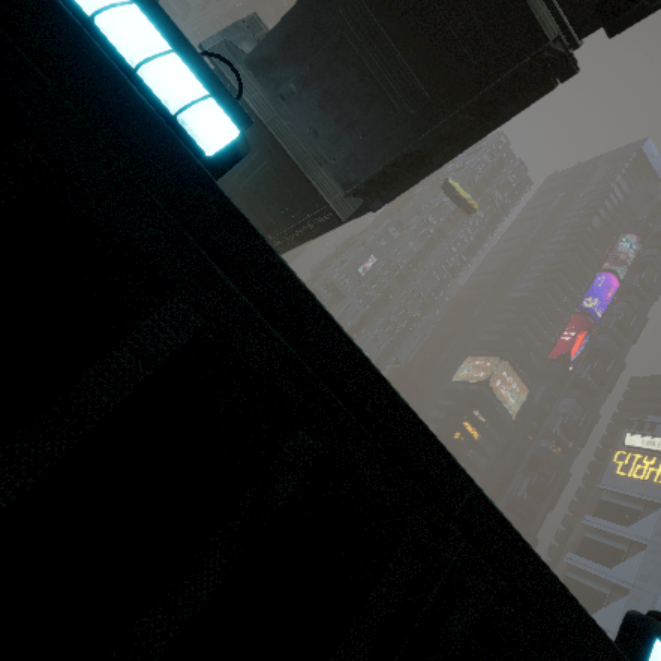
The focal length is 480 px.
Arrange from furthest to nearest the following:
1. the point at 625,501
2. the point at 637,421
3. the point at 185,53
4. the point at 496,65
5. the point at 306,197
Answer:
the point at 637,421, the point at 625,501, the point at 306,197, the point at 496,65, the point at 185,53

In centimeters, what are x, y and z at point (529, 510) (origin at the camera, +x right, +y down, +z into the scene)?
(2968, 2631, 7363)

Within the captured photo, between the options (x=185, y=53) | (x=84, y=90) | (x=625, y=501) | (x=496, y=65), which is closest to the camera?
(x=84, y=90)

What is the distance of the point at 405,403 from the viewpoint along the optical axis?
3.01 metres

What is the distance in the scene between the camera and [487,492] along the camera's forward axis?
2954 inches

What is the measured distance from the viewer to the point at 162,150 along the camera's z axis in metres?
2.39

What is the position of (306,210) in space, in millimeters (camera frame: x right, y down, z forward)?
(-716, -3675, 14265)

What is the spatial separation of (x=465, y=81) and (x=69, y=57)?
10142mm

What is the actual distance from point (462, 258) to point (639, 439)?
123ft

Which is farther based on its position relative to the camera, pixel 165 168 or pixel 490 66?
pixel 490 66

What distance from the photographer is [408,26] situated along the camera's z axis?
9971 millimetres

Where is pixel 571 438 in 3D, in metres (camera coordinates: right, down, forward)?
(39.33, 17.20, 79.35)

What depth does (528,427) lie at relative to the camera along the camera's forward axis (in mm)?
79258

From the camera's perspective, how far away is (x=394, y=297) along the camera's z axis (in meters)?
72.3

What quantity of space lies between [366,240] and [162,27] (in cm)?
7264

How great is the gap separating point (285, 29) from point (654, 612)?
12.1 meters

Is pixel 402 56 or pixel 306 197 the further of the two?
pixel 306 197

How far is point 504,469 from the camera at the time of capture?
76377 mm

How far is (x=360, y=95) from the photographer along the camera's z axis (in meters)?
11.1

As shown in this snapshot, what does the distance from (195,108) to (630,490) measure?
269 ft

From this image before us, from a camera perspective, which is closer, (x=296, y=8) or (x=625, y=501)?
(x=296, y=8)

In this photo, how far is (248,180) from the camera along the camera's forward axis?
1529 centimetres

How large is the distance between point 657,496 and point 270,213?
72118mm
